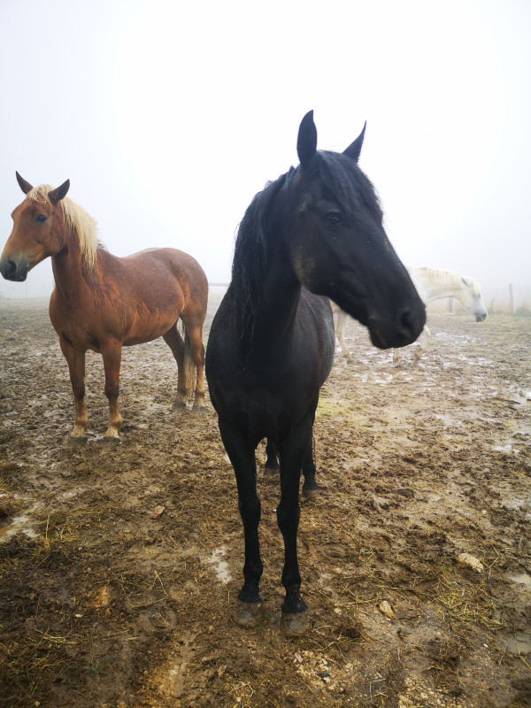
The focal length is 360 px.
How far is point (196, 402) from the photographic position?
5051 millimetres

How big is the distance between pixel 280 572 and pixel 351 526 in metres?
0.68

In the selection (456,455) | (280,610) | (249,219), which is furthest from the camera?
(456,455)

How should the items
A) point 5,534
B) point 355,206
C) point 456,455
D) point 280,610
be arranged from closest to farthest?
point 355,206 < point 280,610 < point 5,534 < point 456,455

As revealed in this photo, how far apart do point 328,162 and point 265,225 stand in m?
0.37

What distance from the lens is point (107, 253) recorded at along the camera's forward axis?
409 centimetres

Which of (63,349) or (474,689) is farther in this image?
(63,349)

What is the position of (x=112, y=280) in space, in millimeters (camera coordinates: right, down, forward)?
(-1672, -800, 3930)

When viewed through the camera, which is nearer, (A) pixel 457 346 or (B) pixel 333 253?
(B) pixel 333 253

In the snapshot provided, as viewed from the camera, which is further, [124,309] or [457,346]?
[457,346]

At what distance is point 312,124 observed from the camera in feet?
4.72

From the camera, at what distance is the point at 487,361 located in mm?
7508

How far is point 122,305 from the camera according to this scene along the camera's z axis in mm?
3904

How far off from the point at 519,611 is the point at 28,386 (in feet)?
20.0

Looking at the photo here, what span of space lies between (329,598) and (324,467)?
1.49m

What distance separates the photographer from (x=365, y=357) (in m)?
8.30

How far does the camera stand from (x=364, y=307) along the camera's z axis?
1435mm

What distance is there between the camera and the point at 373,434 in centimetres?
426

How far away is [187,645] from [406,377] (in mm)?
5802

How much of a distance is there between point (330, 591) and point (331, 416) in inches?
109

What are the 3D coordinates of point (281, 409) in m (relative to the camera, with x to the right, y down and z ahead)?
(0.08, 0.28, 1.83)

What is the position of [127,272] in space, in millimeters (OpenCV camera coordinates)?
(-1625, -967, 4238)

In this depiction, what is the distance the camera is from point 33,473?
3289 millimetres
